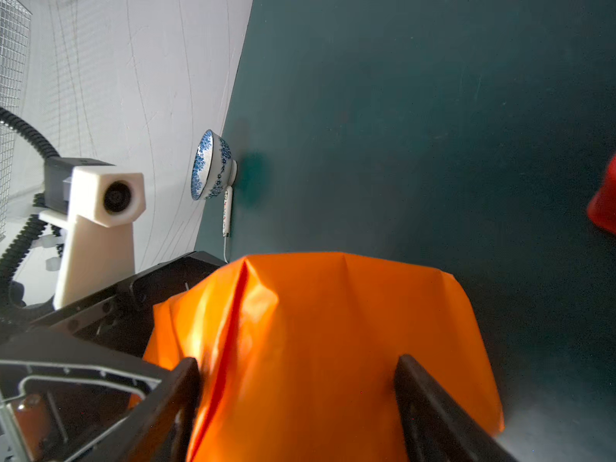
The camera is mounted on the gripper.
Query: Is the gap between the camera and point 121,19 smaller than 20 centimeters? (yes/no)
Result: no
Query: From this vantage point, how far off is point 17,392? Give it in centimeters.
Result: Looks like 10.7 centimeters.
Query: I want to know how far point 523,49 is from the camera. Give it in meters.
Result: 0.145 meters, roughly.
